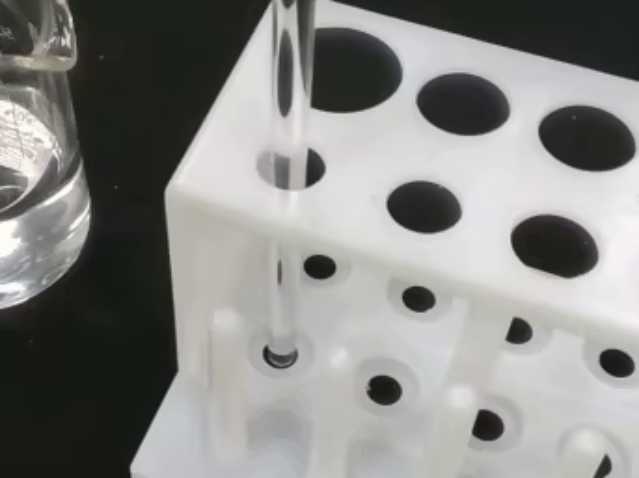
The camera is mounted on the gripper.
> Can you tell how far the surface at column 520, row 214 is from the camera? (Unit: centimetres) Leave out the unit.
25
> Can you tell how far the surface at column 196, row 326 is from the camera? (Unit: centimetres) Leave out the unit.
28
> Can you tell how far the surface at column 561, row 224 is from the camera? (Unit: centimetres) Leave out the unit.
25
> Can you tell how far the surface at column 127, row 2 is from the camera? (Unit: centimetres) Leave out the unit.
40
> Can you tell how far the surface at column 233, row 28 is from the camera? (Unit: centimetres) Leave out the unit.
40
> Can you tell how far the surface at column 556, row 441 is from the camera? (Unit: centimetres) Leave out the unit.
31
